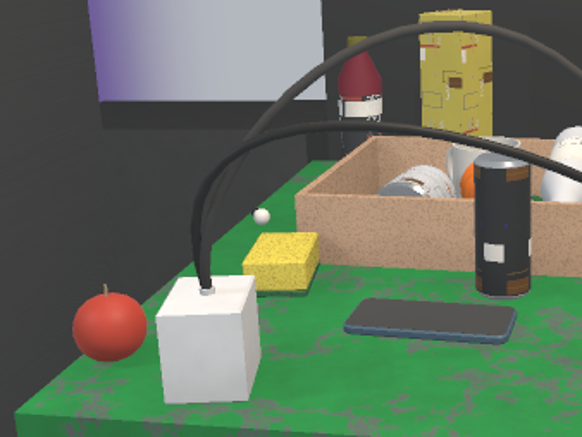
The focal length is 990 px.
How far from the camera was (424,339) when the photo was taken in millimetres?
842

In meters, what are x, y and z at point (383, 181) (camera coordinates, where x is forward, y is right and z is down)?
(1.311, 0.123, -0.049)

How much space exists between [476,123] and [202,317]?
0.690m

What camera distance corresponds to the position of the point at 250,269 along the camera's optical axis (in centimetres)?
96.2

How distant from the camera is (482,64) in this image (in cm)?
130.8

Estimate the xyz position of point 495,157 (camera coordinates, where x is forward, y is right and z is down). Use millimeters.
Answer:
(895, 188, -56)

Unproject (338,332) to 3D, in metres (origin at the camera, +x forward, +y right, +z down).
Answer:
(0.871, 0.042, 0.101)

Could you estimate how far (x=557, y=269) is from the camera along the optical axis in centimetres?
96.3

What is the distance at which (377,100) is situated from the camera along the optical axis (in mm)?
1387

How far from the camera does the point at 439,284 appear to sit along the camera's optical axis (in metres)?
0.966

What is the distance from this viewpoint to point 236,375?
0.750 meters

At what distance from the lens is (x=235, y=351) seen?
29.31 inches

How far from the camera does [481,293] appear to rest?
92.3 cm
